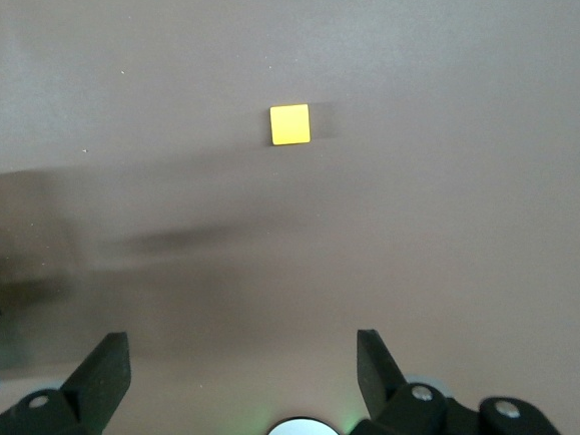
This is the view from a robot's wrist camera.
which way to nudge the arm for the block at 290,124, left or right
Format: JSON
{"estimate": "right"}
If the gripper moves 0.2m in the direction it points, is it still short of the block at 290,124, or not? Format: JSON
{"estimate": true}
